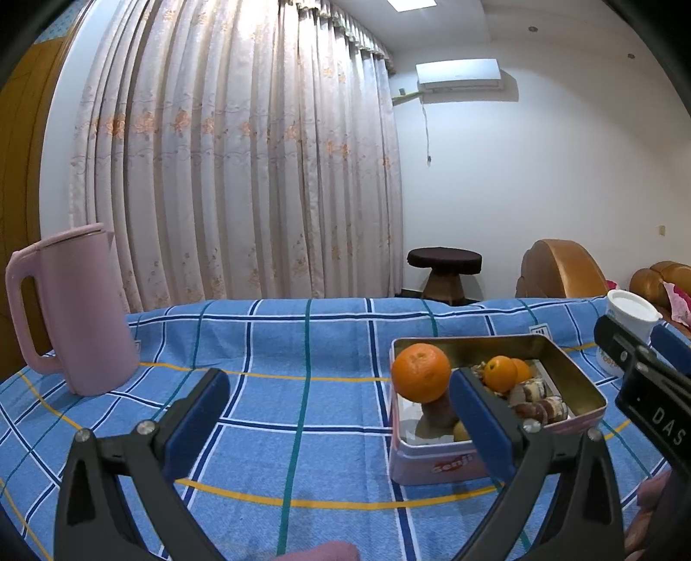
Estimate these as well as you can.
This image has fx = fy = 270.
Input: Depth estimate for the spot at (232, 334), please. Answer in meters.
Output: About 0.323 meters.
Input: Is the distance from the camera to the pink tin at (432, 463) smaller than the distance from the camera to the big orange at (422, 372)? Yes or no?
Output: Yes.
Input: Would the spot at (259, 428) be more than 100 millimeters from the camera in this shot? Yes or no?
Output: Yes.
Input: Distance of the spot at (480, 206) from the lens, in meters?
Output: About 2.030 meters.
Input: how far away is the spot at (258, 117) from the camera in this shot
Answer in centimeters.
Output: About 103.5 centimeters.
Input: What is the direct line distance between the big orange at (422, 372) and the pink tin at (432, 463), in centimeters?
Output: About 6.6 centimeters.
